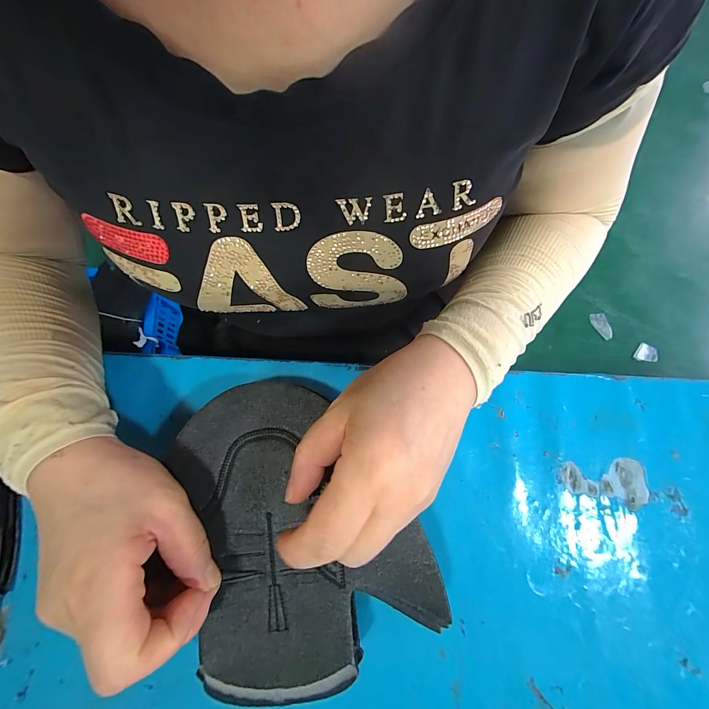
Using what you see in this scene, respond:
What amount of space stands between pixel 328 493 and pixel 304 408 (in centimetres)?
9.0

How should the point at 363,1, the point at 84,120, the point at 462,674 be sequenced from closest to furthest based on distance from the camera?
the point at 363,1 → the point at 84,120 → the point at 462,674

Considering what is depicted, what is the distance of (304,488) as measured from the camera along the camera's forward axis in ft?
0.555

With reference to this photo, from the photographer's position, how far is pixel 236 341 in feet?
1.192

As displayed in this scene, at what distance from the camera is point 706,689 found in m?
0.206

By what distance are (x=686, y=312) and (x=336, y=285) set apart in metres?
1.417

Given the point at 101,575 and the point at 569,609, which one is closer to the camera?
the point at 101,575

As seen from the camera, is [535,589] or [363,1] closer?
[363,1]

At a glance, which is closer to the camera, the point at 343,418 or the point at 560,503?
the point at 343,418

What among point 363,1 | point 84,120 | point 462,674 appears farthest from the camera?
point 462,674

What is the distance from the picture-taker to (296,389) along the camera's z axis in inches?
9.12

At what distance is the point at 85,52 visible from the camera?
12.2 centimetres

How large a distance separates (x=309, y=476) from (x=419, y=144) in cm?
17.0

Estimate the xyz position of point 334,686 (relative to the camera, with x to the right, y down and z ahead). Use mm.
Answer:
(-11, 191, 183)

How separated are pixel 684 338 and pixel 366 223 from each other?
1332mm

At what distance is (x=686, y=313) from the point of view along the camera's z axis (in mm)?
1060

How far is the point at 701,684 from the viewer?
207 mm

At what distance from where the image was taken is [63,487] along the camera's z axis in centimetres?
16.3

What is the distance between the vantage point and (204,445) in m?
0.222

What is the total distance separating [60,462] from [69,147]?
5.97 inches

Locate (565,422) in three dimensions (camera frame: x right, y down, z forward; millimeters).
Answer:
(170, 55, 256)

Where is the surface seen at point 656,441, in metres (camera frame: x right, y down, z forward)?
(0.235, 0.068, 0.247)

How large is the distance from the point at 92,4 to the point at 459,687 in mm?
393
